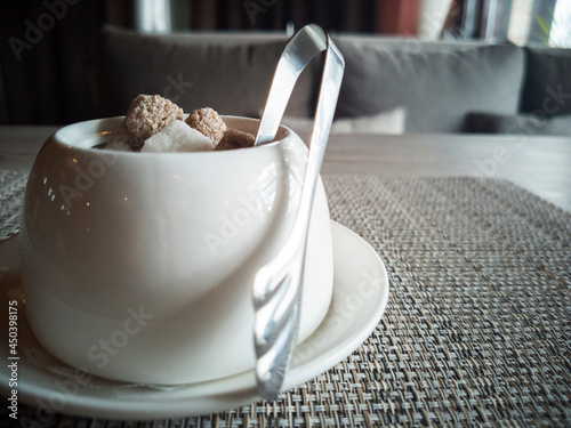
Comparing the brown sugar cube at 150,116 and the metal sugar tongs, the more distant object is the brown sugar cube.
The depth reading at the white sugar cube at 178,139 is 209 millimetres.
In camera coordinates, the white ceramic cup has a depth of 185 millimetres.
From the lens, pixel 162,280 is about 185 millimetres away.
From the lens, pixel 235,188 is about 190 millimetres away.
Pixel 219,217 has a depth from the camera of 187 millimetres.
